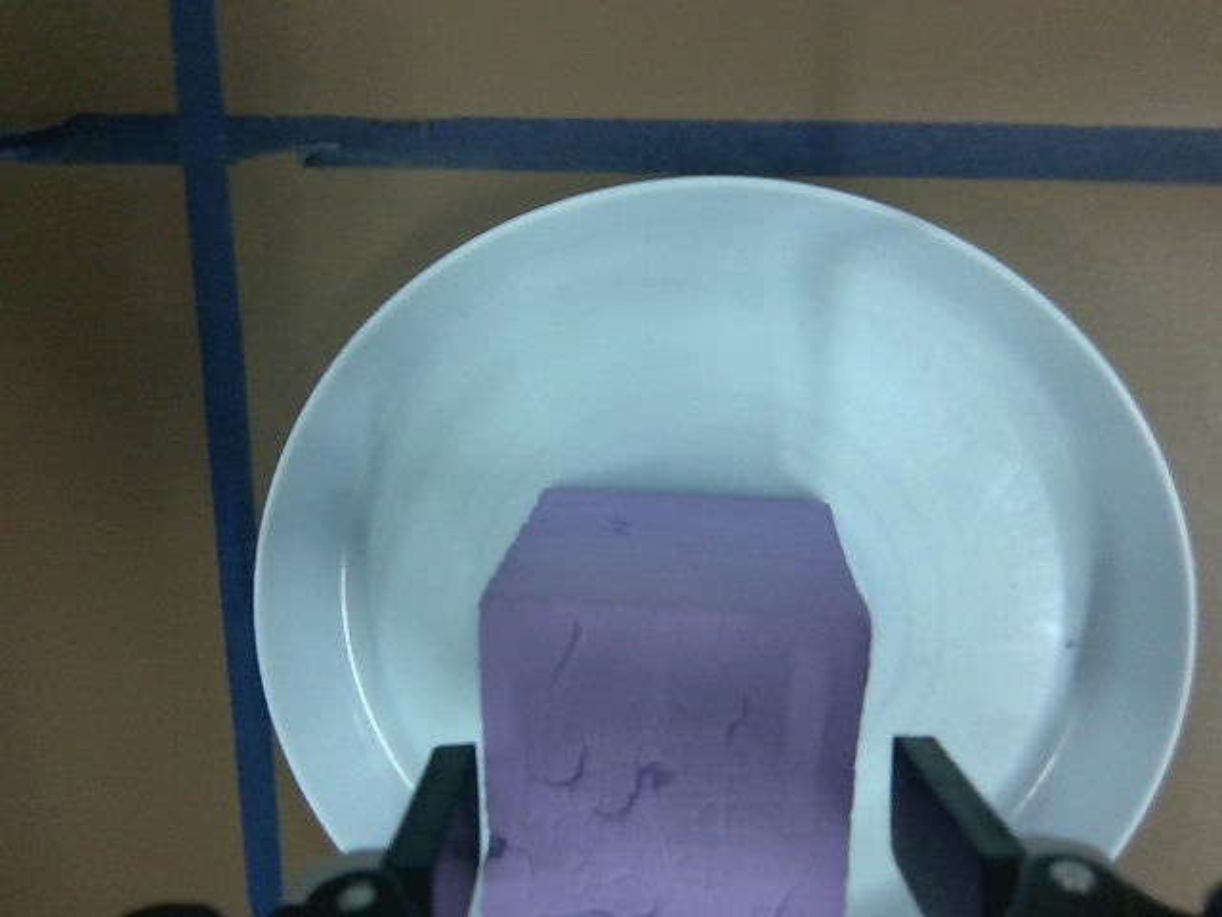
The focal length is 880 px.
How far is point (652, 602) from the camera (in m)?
0.134
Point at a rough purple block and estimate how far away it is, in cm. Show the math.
Position in the image: (669, 709)
Edges: (482, 701), (860, 709)
Size in pixels = √((860 - 482)² + (709 - 701)²) = 378 px
Actual size ≈ 5.7 cm
Depth = focal length · actual size / size in pixels = 880 · 5.7 / 378 = 13.3 cm
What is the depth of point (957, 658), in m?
0.190
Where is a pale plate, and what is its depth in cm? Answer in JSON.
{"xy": [764, 325], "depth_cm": 17.7}
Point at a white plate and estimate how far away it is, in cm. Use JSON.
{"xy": [707, 344], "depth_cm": 18.0}
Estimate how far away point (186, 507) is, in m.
0.204
